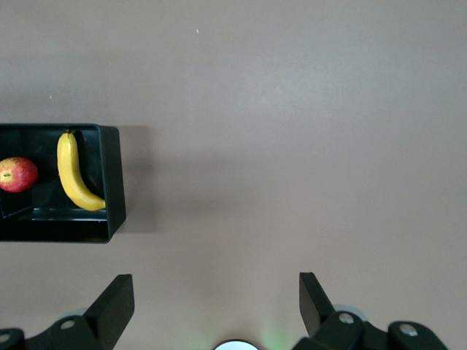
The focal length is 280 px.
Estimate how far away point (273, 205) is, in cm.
64.6
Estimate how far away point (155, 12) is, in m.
0.575
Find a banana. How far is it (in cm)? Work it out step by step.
Position in the image: (76, 191)
Endpoints: (58, 140), (91, 210)
Size in pixels = sqrt((91 - 58)**2 + (210 - 140)**2) = 77 px
Actual size ~ 16.5 cm
Distance = focal length * actual size / size in pixels = 280 * 16.5 / 77 = 60.0 cm
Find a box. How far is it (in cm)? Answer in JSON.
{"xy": [39, 214], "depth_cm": 67.6}
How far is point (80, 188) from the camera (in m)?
0.617
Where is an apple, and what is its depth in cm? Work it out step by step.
Position in the image: (18, 170)
Endpoints: (19, 157), (19, 192)
Size in pixels = 192 - 157 = 35 px
Actual size ~ 7.5 cm
Distance = focal length * actual size / size in pixels = 280 * 7.5 / 35 = 60.0 cm
